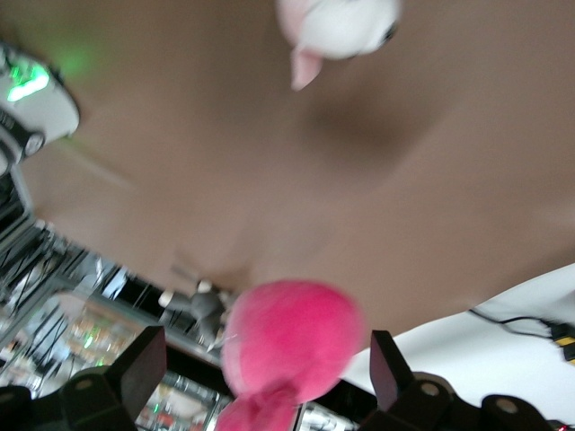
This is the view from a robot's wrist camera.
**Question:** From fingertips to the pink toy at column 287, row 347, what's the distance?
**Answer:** ~12.0 cm.

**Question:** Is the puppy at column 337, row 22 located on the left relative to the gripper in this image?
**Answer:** No.

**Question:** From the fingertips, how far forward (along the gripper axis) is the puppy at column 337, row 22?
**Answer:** ~20.2 cm.

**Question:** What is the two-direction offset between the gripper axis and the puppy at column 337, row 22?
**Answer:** Right: 5.7 cm / up: 24.1 cm.

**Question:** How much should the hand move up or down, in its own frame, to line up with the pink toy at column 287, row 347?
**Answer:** Down: 4.9 cm.

